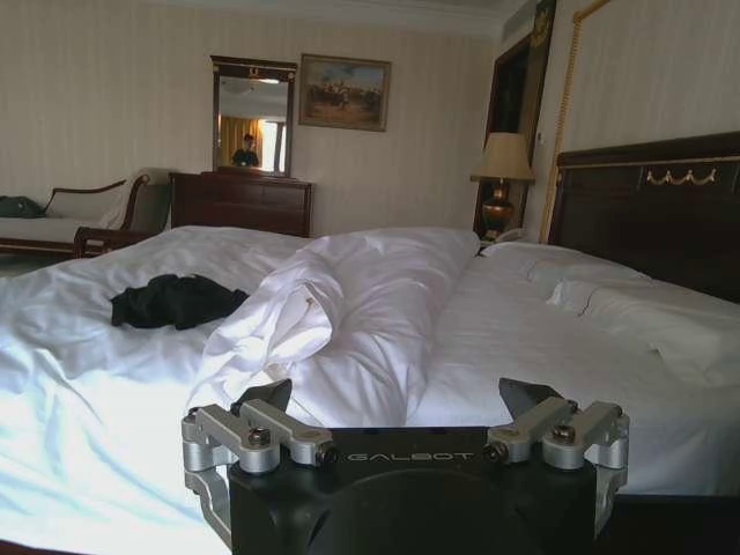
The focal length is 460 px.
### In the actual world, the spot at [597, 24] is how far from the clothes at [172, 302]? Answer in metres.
About 2.61 metres.

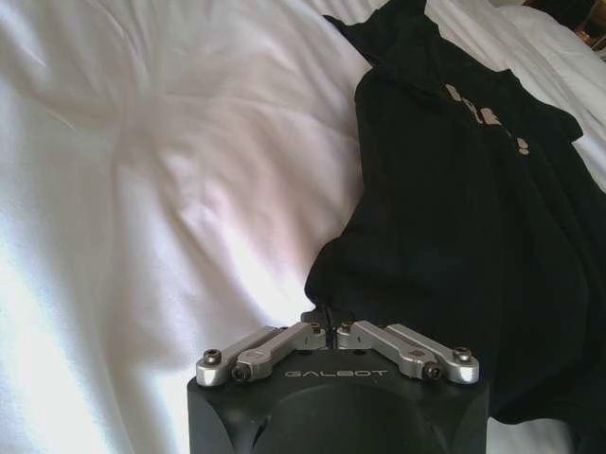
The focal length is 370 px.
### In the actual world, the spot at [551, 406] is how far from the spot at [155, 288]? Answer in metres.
About 0.29 metres.

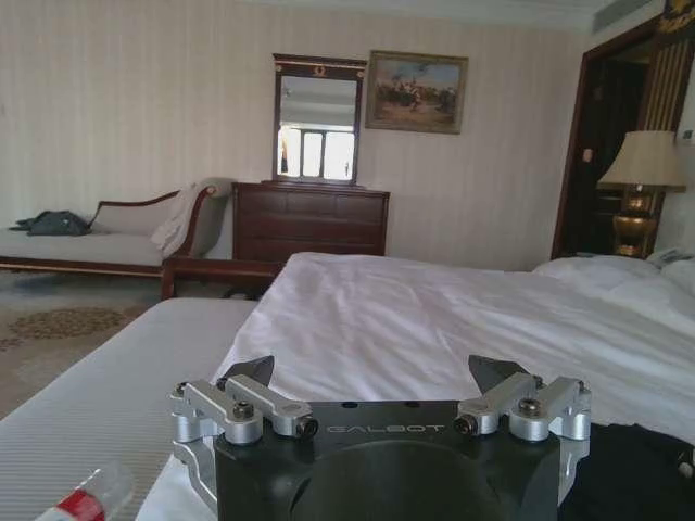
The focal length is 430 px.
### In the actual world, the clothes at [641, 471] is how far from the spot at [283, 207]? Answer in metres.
About 2.87 metres.

